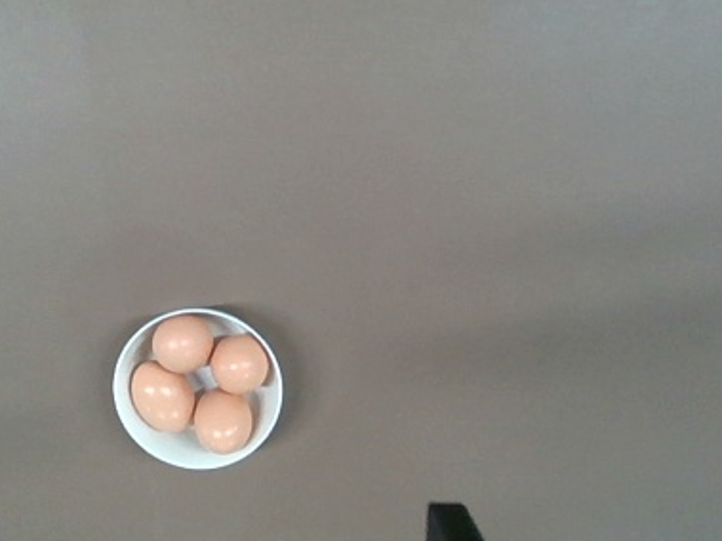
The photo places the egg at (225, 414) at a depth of 51.5 centimeters.
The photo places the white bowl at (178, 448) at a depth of 53.2 centimeters.
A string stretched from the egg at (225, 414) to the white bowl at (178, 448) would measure 4.9 centimeters.
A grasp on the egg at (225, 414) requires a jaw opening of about 4.0 centimeters.
